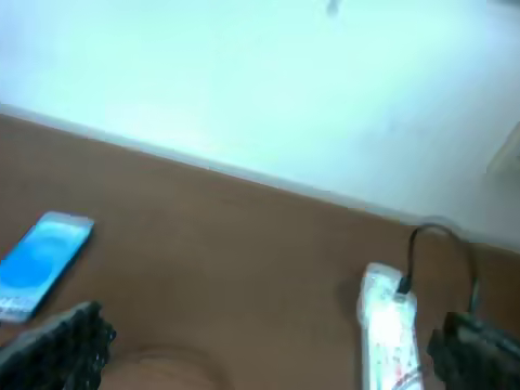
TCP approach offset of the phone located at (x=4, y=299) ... 0.23m.
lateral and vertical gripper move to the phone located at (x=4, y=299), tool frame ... Left by 0.31m, then down by 0.20m.
